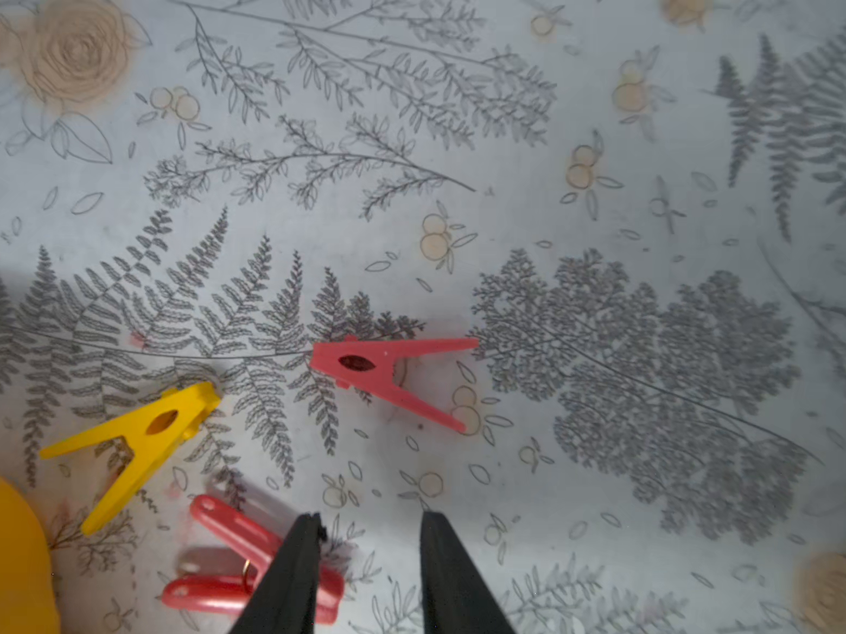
Is the yellow clothespin at [155, 428] right or left of the gripper's fingertips from this viewpoint?
left

The yellow clothespin at [155, 428] is the goal: which vertical direction on screen gets the red clothespin at [220, 595] there?
up

Which way along the left-right axis of the frame is the hand from the red clothespin at [220, 595]?
right

If we drive the gripper forward 0.054 m, do the fingertips stop short of the point where they'd be even with the yellow clothespin at [155, 428]?
no

